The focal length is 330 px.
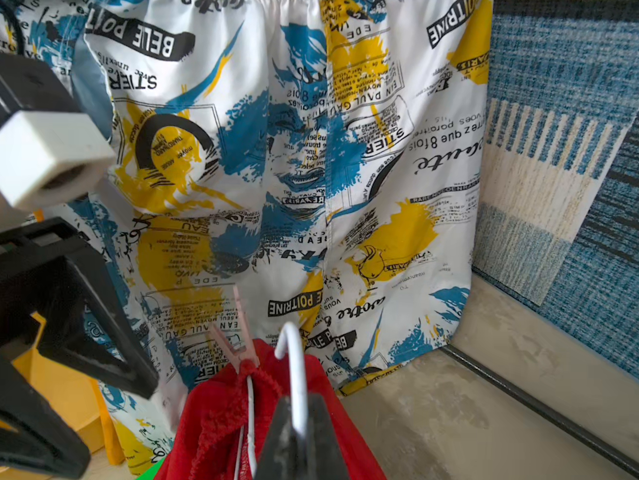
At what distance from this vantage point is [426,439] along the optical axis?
377 millimetres

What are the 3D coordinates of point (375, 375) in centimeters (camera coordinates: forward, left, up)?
(43.5, -7.1, -16.1)

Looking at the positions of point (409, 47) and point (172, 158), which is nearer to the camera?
point (172, 158)

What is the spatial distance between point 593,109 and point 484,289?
0.263 metres

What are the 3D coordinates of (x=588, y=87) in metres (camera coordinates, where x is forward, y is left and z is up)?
(0.387, -0.299, 0.159)

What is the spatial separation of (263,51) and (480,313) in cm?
44.8

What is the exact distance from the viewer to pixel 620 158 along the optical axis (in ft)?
1.275

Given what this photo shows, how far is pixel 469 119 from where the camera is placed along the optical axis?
1.153 feet

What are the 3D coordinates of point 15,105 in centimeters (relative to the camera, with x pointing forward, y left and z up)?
(12.0, 11.8, 4.9)

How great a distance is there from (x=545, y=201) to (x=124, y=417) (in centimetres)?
55.6

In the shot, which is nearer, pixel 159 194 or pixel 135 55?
pixel 135 55

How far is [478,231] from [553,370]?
21.0 cm

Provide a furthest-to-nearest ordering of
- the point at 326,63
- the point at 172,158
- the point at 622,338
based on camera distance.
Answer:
1. the point at 622,338
2. the point at 326,63
3. the point at 172,158

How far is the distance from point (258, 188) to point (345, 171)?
94 mm

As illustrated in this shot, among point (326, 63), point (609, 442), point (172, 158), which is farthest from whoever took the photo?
point (609, 442)

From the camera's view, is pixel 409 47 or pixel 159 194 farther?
pixel 409 47

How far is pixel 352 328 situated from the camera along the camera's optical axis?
1.523 ft

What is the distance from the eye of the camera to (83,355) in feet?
0.605

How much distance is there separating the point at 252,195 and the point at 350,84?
0.422 feet

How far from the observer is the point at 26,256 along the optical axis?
15.5 centimetres

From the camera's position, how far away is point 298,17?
0.257m

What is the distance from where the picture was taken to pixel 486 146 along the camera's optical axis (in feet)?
1.659

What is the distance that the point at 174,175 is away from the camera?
0.260 m
